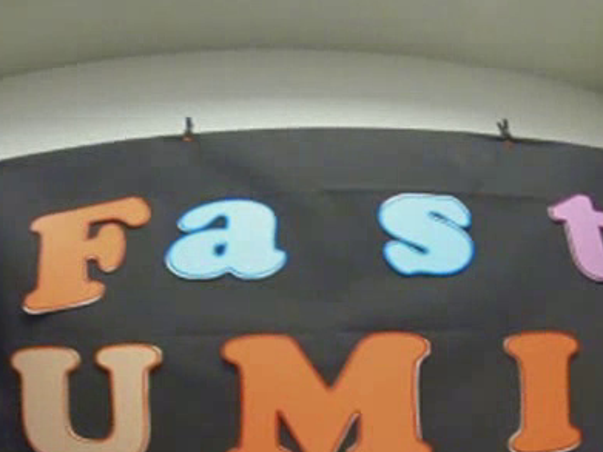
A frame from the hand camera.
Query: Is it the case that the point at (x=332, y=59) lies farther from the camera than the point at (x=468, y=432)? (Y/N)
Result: Y
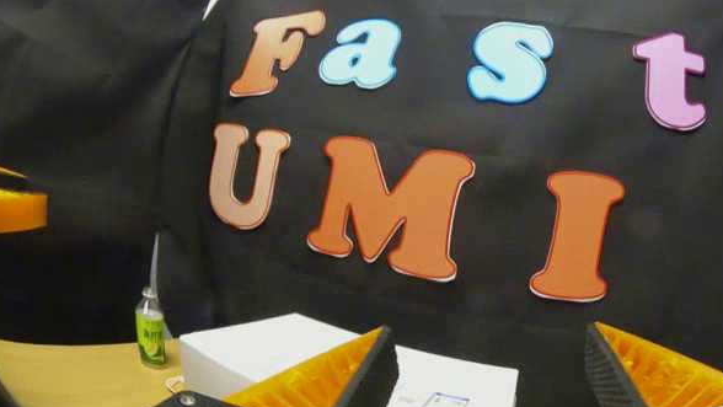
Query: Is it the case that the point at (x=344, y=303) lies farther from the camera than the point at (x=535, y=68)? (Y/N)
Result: Y
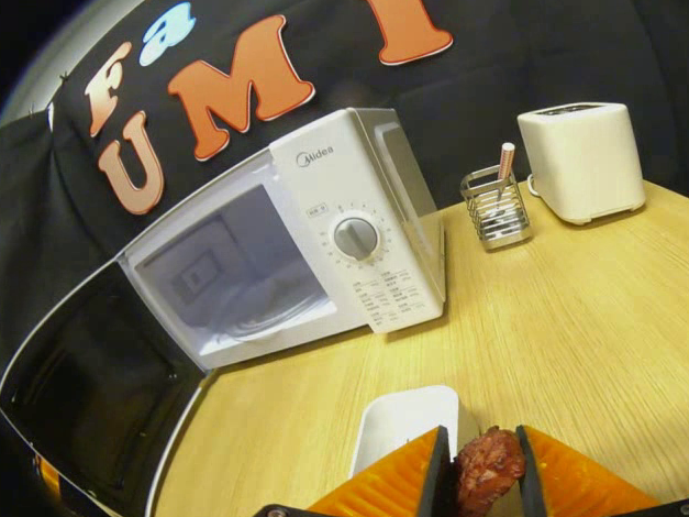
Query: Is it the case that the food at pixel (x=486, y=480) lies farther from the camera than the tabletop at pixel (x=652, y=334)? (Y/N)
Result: N
